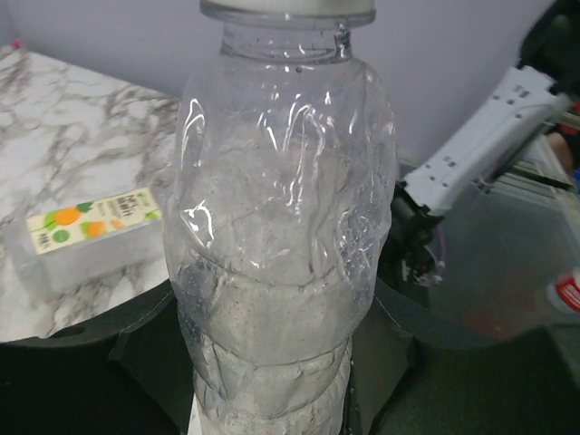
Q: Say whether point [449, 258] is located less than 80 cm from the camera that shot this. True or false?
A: True.
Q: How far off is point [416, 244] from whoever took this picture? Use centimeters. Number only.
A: 50.5
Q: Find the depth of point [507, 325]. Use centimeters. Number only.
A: 57.4
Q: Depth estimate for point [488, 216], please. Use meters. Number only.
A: 0.739
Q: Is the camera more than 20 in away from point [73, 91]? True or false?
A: True.
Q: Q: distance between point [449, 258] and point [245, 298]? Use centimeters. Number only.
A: 62.6
